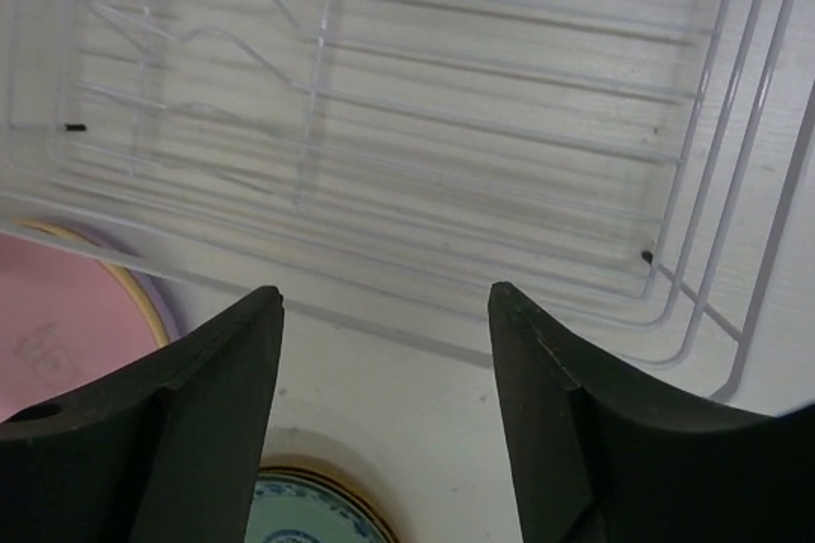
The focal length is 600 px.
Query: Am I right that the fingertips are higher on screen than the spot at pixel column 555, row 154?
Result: No.
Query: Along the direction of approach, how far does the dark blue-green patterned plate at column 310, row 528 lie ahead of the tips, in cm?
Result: Roughly 1.0 centimetres ahead of the tips.
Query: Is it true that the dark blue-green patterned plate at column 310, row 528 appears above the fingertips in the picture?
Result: No.
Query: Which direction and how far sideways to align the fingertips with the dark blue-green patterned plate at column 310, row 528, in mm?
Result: My estimate is 55 millimetres left.
